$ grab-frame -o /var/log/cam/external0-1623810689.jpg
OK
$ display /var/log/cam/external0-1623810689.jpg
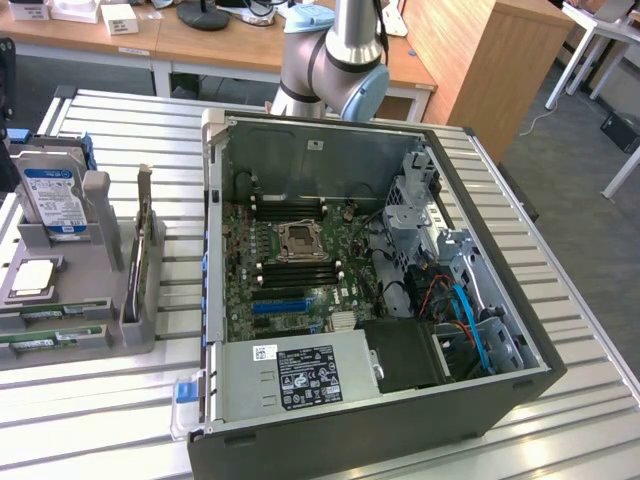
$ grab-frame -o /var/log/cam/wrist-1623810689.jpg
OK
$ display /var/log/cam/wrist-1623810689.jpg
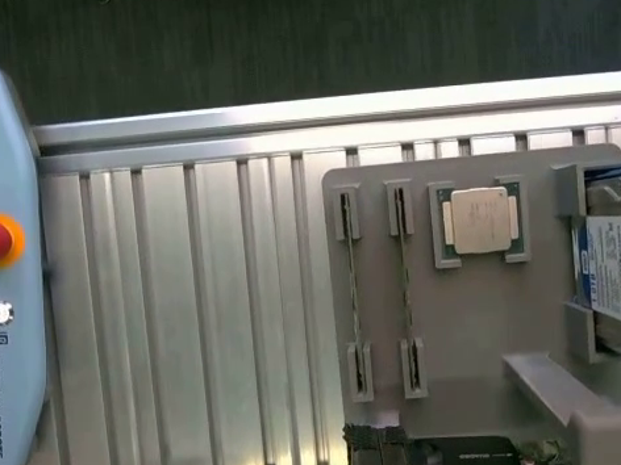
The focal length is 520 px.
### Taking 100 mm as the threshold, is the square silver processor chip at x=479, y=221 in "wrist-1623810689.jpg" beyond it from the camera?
yes

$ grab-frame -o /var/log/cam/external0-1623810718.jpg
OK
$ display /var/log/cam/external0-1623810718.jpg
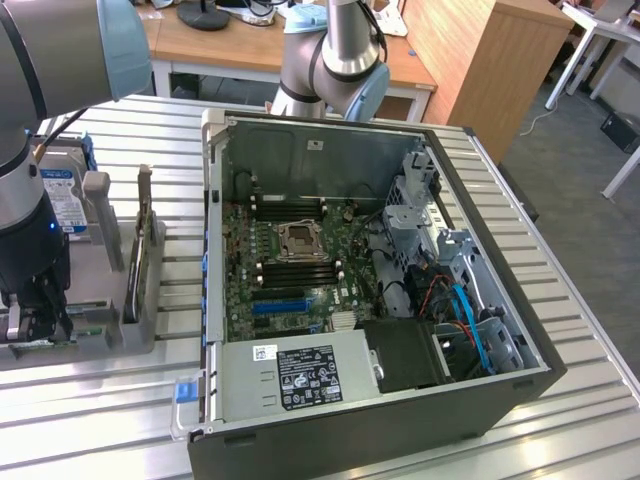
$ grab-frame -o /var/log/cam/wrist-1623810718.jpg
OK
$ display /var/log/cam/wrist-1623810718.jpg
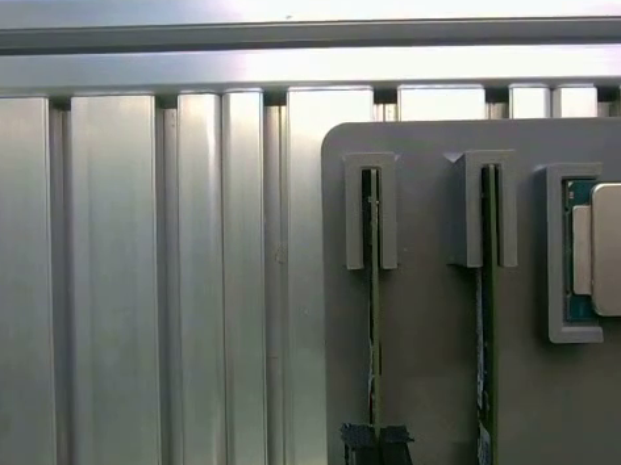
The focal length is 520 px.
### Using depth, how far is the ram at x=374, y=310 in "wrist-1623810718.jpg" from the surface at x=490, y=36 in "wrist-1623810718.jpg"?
about 110 mm

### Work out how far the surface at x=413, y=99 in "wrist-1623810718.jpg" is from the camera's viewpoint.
about 184 mm

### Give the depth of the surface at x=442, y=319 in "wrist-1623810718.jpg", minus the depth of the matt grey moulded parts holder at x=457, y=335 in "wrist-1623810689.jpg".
-181 mm

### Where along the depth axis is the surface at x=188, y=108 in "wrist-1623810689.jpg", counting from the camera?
about 1240 mm

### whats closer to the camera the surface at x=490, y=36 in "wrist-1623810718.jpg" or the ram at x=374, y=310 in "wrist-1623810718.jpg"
the ram at x=374, y=310 in "wrist-1623810718.jpg"

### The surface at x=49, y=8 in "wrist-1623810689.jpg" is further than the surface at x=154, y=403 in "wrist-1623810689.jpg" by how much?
about 890 mm

